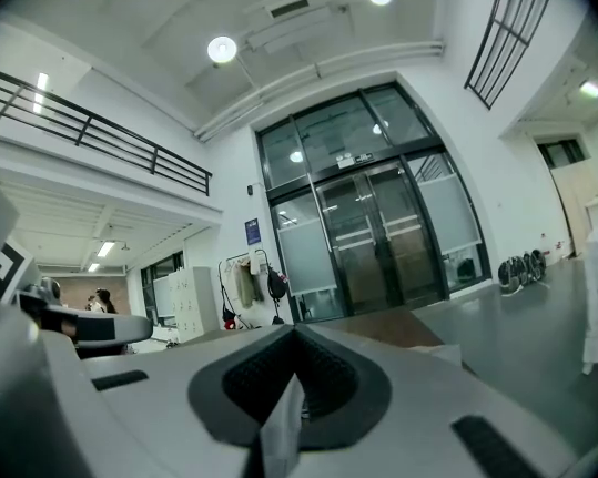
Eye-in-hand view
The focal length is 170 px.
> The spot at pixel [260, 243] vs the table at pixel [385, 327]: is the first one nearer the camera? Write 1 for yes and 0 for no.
0
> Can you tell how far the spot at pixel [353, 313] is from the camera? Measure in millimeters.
2461 mm.
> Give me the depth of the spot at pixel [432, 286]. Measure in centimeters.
211 cm.
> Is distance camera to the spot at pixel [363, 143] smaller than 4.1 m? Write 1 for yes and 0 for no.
1
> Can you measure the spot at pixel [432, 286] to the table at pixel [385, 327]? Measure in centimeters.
238 cm.
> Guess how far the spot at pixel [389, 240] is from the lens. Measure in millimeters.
2408 mm.
